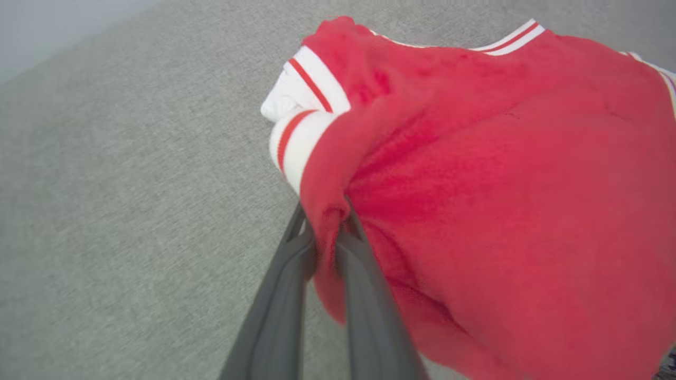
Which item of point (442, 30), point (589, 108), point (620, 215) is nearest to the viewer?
point (620, 215)

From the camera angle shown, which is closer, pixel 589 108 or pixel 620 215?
pixel 620 215

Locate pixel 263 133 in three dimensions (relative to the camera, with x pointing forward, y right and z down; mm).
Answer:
(177, -50, -33)

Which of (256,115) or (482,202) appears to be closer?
(482,202)

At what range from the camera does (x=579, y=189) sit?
0.144 m

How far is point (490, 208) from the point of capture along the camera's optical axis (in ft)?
0.452

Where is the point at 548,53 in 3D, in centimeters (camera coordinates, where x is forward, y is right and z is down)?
(19.6, 16.9, -10.2)

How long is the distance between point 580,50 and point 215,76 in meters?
0.291

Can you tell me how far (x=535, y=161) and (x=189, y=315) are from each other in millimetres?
216

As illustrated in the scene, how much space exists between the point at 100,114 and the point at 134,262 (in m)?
0.121

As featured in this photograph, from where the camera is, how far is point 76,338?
13.5 centimetres

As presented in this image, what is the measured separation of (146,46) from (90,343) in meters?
0.223

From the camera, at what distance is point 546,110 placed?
169 millimetres

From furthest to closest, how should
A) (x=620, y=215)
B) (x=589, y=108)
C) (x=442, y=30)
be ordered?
(x=442, y=30), (x=589, y=108), (x=620, y=215)

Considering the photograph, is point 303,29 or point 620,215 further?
point 303,29

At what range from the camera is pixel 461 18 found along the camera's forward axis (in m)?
0.219

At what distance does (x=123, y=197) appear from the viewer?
16.3 cm

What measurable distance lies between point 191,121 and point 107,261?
0.102m

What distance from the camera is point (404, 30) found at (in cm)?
21.3

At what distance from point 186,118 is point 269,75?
68mm

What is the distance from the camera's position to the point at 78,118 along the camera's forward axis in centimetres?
18.7

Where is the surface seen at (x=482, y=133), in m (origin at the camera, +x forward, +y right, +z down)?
(0.152, 0.087, -0.029)

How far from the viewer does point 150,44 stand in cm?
21.5
